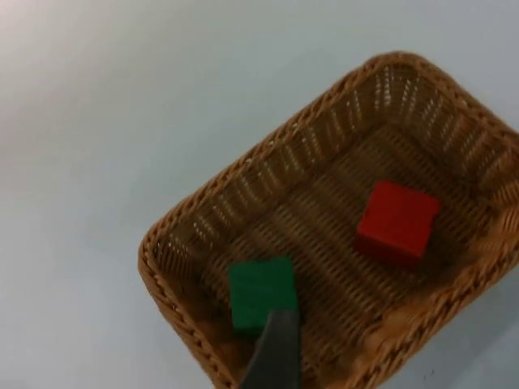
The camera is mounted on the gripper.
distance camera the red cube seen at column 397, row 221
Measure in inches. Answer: The camera sees the red cube seen at column 397, row 221 at a depth of 14.5 inches.
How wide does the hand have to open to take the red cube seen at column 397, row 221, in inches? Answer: Measured across, the red cube seen at column 397, row 221 comes to 2.0 inches.
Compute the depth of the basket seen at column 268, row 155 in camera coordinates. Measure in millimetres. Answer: In camera coordinates, the basket seen at column 268, row 155 has a depth of 403 millimetres.
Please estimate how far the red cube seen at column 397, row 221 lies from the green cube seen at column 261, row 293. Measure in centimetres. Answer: The green cube seen at column 261, row 293 lies at a distance from the red cube seen at column 397, row 221 of about 11.5 centimetres.
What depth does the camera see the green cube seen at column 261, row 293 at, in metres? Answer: The distance from the camera to the green cube seen at column 261, row 293 is 0.360 metres.
